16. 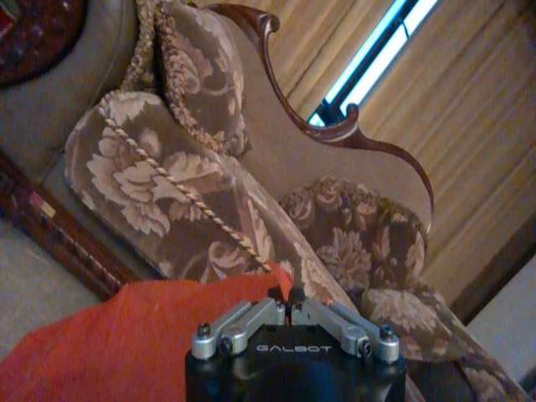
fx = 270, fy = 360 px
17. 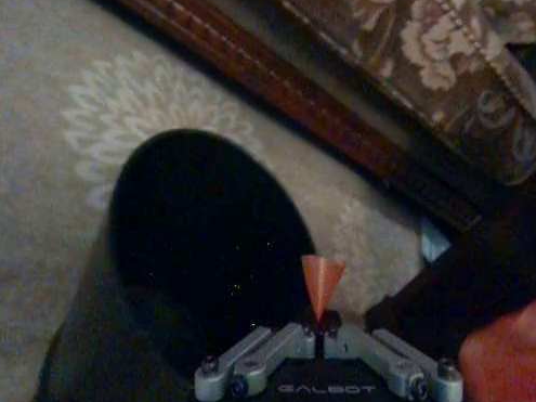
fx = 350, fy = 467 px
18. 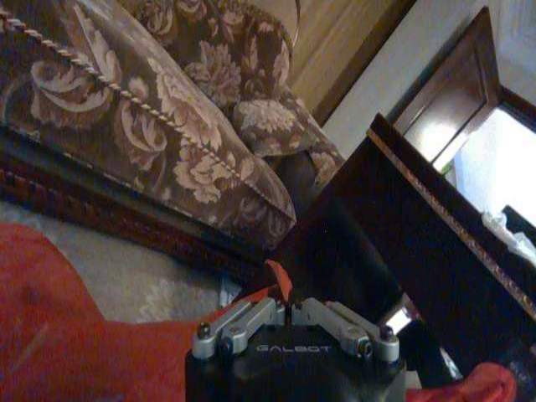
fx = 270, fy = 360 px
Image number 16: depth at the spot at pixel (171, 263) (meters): 0.61
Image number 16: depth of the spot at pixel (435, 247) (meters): 2.47
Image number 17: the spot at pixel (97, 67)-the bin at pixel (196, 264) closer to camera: bin at pixel (196, 264)
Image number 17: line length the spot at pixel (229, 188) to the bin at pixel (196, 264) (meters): 0.11
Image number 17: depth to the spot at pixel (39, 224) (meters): 0.51
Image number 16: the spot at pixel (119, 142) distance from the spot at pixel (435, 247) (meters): 2.66
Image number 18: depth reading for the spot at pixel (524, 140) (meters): 2.31
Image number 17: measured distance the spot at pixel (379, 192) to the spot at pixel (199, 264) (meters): 0.78
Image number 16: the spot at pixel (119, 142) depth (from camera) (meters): 0.56
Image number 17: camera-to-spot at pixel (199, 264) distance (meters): 0.50
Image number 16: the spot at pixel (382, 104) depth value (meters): 2.09
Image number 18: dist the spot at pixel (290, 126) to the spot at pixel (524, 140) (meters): 2.25
